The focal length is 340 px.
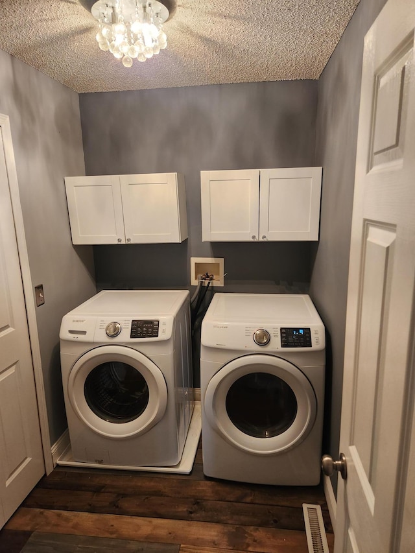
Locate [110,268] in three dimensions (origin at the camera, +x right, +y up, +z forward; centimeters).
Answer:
(-77, 7, 267)

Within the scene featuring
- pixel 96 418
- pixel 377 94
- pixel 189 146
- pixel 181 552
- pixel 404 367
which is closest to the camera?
pixel 404 367

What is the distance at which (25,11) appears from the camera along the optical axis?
1371 millimetres

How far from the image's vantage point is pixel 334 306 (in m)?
1.75

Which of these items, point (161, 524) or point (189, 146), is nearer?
point (161, 524)

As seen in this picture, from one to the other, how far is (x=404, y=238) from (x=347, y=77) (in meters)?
1.35

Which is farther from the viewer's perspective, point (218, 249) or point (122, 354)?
point (218, 249)

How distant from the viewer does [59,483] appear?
6.68 ft

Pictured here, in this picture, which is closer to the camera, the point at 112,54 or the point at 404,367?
the point at 404,367

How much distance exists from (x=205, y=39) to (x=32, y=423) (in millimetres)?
2269

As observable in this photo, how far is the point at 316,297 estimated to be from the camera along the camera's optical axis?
2.21 m

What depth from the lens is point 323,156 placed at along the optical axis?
2.04 metres

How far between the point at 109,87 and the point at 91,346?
1.73 meters

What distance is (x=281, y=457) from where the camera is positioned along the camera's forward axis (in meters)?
1.90

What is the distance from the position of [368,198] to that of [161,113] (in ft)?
6.61

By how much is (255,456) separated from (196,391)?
36.4 inches

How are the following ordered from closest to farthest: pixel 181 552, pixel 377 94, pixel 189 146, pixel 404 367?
pixel 404 367 < pixel 377 94 < pixel 181 552 < pixel 189 146

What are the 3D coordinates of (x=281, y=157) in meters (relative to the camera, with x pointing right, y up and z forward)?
(0.52, 0.83, 2.35)

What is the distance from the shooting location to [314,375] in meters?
1.77

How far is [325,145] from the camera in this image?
199 cm

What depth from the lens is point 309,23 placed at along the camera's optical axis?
4.97 feet

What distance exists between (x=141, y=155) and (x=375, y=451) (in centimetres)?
230

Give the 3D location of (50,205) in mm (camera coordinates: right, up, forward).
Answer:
(-968, 435, 2080)
